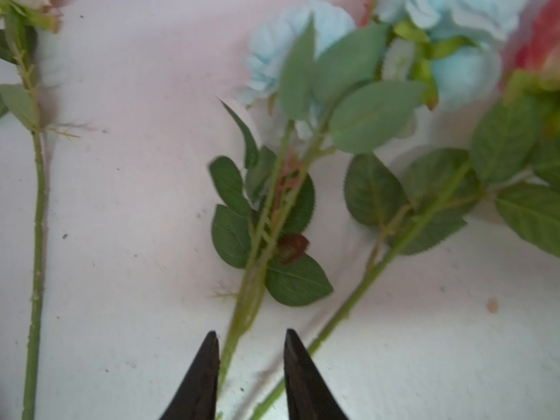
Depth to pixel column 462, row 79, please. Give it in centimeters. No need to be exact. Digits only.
13
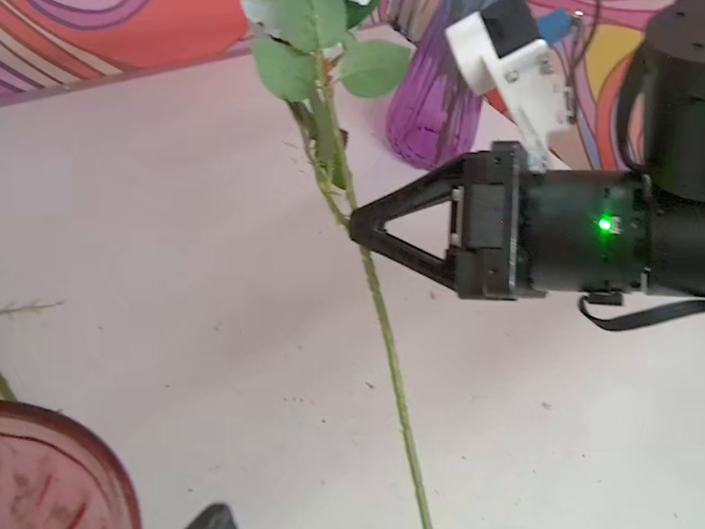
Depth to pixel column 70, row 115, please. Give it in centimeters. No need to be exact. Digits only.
63
